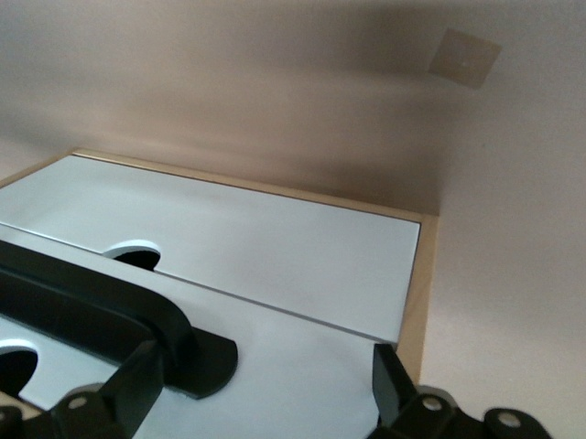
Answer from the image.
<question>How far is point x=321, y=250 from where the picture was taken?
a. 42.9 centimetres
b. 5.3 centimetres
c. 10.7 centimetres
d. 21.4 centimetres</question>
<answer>d. 21.4 centimetres</answer>
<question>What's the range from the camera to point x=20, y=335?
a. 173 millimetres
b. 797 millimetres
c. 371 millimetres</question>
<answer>a. 173 millimetres</answer>
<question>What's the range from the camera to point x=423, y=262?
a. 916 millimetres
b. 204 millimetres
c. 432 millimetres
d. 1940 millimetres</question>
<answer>b. 204 millimetres</answer>
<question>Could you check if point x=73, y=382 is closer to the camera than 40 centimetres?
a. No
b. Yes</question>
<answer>b. Yes</answer>
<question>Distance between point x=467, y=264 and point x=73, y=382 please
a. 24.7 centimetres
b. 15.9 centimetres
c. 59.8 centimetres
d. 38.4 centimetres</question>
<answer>a. 24.7 centimetres</answer>
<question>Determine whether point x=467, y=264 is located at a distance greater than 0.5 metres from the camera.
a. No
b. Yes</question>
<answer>a. No</answer>
